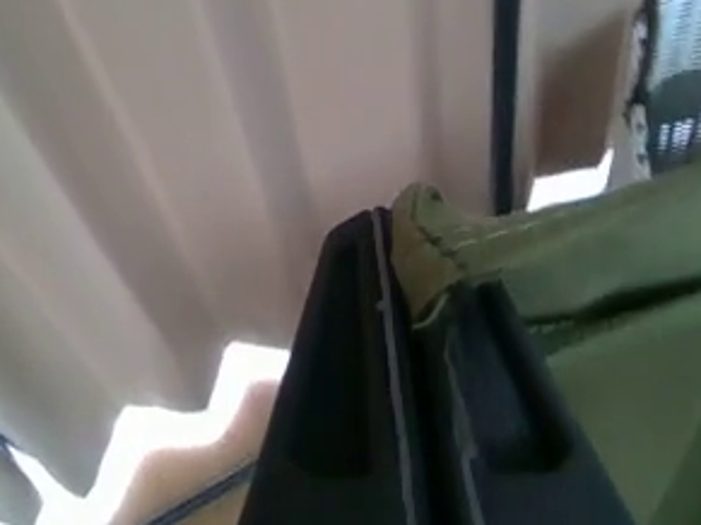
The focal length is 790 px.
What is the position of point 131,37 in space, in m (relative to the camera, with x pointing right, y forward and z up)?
(-0.199, 0.712, 0.203)

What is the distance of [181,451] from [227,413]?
8.2cm

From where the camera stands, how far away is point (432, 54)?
0.919m

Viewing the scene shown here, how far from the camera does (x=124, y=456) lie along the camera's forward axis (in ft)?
3.560

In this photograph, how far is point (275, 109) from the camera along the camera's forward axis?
33.72 inches

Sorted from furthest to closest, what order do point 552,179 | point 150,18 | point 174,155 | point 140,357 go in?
point 552,179
point 140,357
point 174,155
point 150,18

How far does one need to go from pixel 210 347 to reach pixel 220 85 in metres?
0.418

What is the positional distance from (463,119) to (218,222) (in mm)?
349

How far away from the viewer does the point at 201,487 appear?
1054mm

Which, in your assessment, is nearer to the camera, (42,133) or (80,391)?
(42,133)

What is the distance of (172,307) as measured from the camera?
0.951 metres

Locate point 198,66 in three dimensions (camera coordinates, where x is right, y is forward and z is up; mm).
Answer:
(-143, 740, 184)

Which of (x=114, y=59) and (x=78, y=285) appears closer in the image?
(x=114, y=59)

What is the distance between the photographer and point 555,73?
107.0cm

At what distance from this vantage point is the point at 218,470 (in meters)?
1.066

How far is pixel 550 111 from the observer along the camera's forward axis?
1117 millimetres

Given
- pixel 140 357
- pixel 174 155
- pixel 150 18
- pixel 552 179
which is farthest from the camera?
pixel 552 179

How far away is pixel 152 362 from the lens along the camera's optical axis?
0.988 meters

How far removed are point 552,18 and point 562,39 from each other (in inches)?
1.89

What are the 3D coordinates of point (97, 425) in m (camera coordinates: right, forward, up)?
(-0.337, 1.041, -0.215)

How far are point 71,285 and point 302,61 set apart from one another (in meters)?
0.346

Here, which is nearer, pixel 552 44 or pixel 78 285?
pixel 78 285

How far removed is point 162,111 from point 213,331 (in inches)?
14.10
